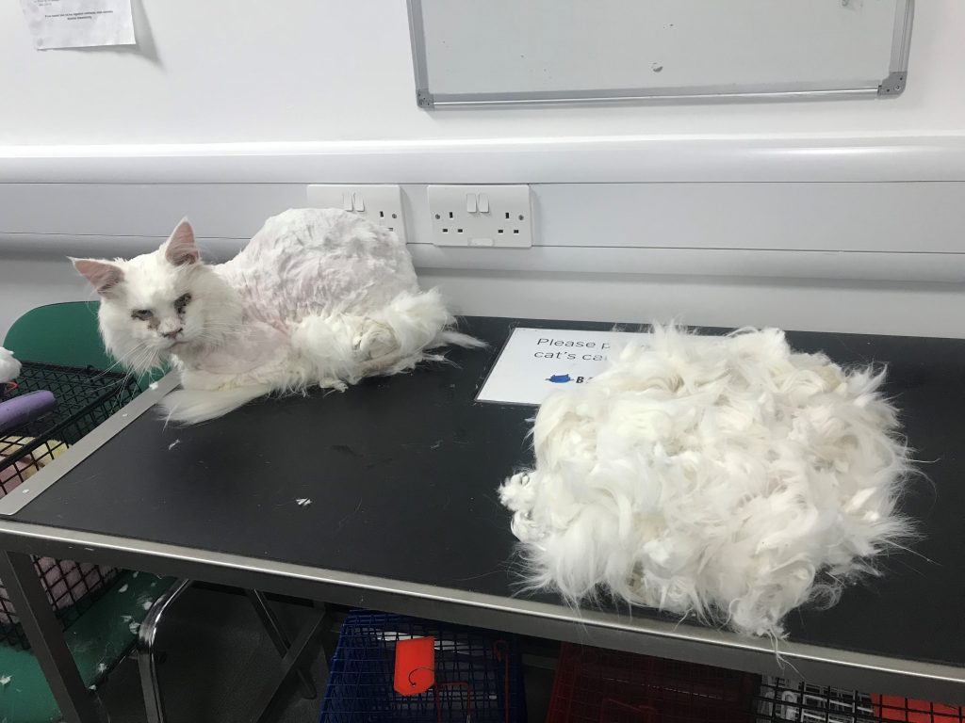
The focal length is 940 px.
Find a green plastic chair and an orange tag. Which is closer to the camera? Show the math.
Green plastic chair: pixel (64, 339), depth ≈ 143.0 cm
Orange tag: pixel (415, 666), depth ≈ 103.5 cm
Compare the depths: 103.5 < 143.0
Closer to the camera: orange tag
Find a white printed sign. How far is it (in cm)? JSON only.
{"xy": [549, 362], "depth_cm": 116.5}
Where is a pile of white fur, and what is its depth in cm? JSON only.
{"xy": [711, 481], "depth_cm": 83.9}
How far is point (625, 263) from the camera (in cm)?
123.1
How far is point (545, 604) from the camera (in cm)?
82.3
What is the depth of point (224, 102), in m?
1.300
